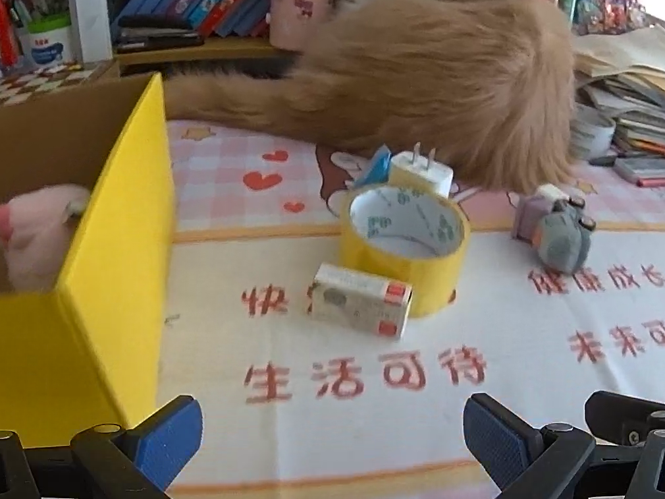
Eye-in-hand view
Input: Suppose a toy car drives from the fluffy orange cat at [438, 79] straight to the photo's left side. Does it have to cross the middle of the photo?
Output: yes
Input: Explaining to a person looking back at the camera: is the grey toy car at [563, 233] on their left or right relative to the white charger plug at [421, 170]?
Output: left
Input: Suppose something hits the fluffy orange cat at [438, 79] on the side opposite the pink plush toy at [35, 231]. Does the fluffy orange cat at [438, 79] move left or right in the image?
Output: left
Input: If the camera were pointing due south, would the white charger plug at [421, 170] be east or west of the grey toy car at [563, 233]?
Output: east
